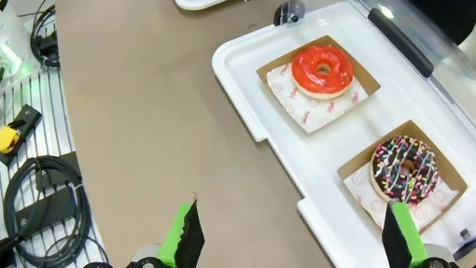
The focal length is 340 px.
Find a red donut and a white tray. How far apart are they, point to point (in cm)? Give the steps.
Red donut: pixel (323, 69), depth ≈ 50.0 cm
White tray: pixel (345, 231), depth ≈ 40.5 cm
Gap in the image plane ≈ 21.6 cm
Depth gap = 50.0 − 40.5 = 9.5 cm
Straight-line distance = √(gap in the image plane² + depth gap²) = √(21.6² + 9.5²) = 23.6 cm
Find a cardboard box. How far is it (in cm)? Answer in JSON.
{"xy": [449, 175], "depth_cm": 42.5}
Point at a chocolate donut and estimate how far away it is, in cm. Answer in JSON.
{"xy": [403, 175], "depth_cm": 41.4}
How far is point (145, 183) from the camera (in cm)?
43.2
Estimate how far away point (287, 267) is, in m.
0.386
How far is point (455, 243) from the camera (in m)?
0.378
